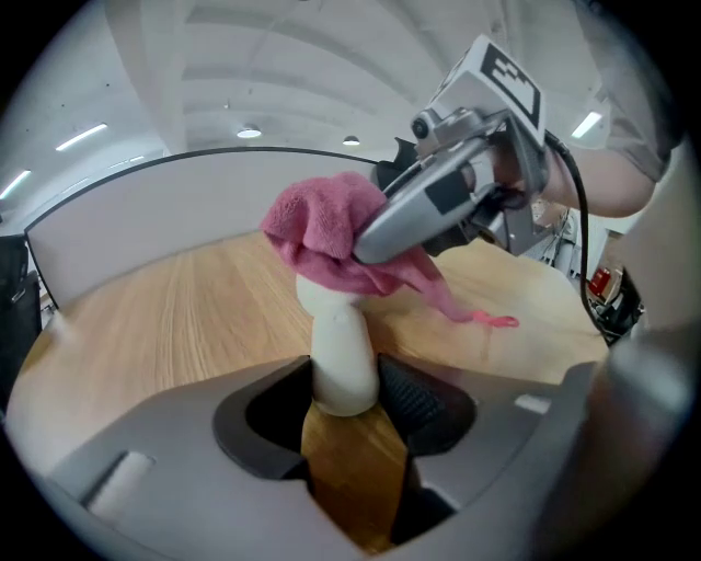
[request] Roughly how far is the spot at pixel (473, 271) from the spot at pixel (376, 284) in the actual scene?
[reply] 9.5 in.
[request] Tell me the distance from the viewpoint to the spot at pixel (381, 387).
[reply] 3.4 in.
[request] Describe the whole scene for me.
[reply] Your gripper's jaws are closed around a smooth white object over a light wooden table, and a person's arm at the right works another grey gripper that holds a pink cloth against it. A pale, dark-edged panel stands along the back of the table. Behind it is a white room with a high ceiling and several lights.
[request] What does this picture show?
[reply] A gripper holds a smooth white object above a wooden table while a second, hand-held gripper presses a pink cloth against the top of it.
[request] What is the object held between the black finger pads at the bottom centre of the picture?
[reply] It is a smooth, rounded white object.
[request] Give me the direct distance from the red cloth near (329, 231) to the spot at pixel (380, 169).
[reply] 32.4 in.
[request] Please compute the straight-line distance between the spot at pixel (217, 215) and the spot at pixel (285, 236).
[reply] 18.2 in.
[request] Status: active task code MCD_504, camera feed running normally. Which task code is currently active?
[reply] The active task code is MCD_504.
